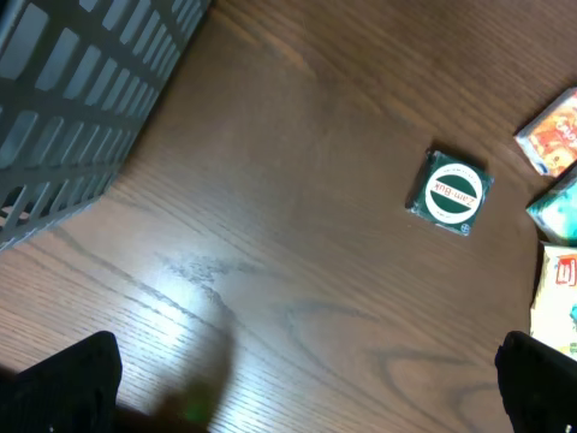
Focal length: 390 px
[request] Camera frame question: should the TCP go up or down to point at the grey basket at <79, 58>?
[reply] up
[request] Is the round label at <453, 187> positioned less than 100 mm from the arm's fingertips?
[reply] nope
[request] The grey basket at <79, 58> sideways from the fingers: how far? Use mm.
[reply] 102 mm left
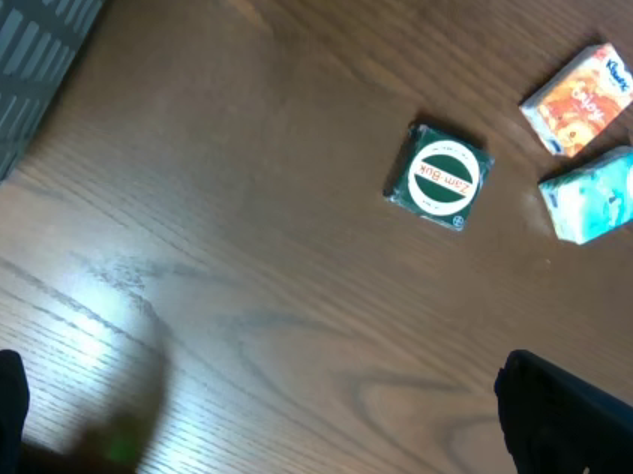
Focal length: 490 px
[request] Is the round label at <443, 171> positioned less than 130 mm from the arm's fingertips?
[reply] nope
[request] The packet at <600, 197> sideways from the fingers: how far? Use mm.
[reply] 260 mm right
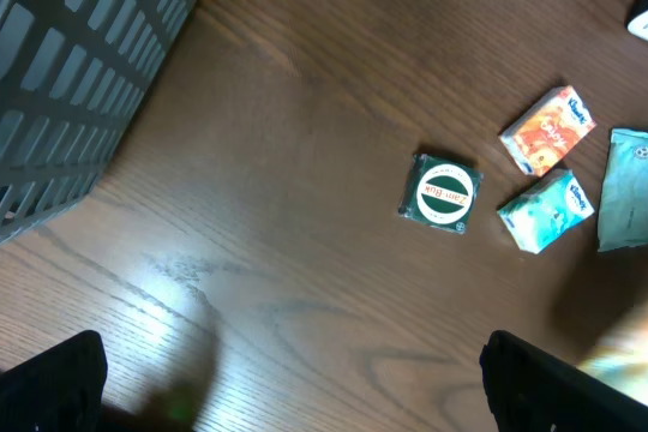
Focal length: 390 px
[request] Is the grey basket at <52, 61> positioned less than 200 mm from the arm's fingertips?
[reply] yep
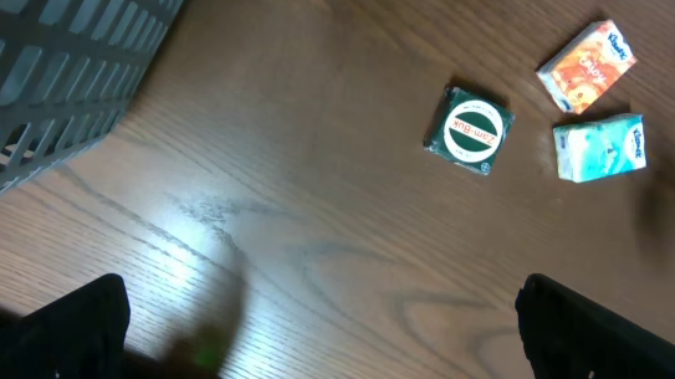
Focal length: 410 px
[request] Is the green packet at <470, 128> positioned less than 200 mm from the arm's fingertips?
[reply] nope
